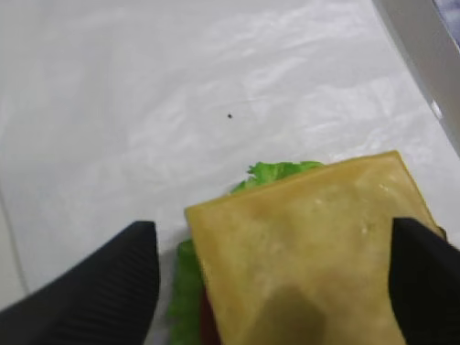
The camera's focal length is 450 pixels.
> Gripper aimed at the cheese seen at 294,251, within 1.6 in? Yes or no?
Yes
